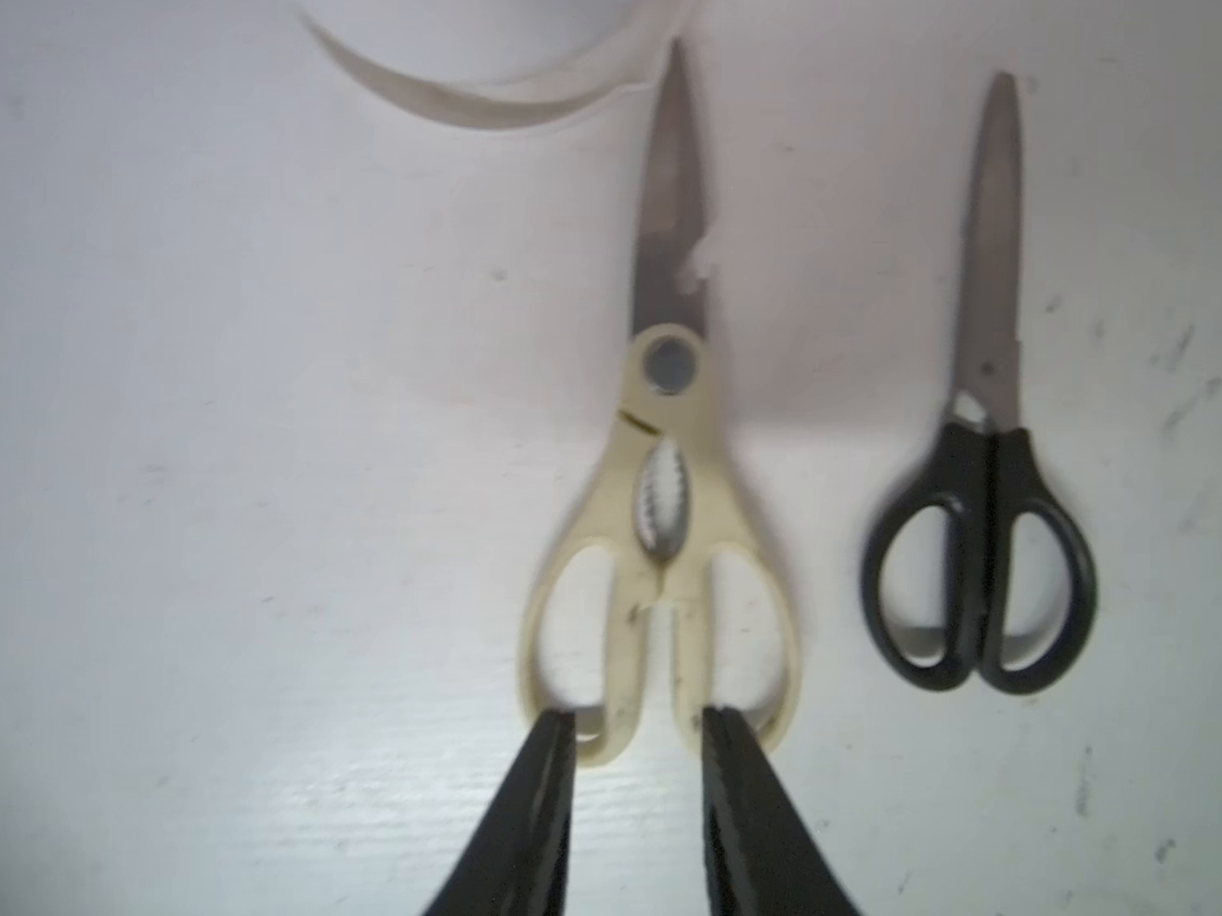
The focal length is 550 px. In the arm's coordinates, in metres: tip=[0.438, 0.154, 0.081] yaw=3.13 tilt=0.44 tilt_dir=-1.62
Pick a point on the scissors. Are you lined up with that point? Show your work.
Scissors: at (979, 478)
Going straight down, the gripper lands at: (626, 610)
Error right in the image ≈ 0.103 m
Error up in the image ≈ 0.037 m
Image right, in the arm's axes = (cos(yaw), sin(yaw)) = (cos(3.13), sin(3.13)) = (-1.000, 0.012)
Image up, in the arm's axes = (-sin(yaw), cos(yaw)) = (-0.012, -1.000)
Move = error right × image right + error up × image up = 0.103 × (-1.000, 0.012) + 0.037 × (-0.012, -1.000) = (-0.103, -0.036) m
Goal = tip + move = (0.438, 0.154) + (-0.103, -0.036) = (0.335, 0.118) m
Distance to move = √((-0.103)² + (-0.036)²) = 0.109 m
Lined up (within 0.02 m)? 0.109 ≥ 0.02, so no
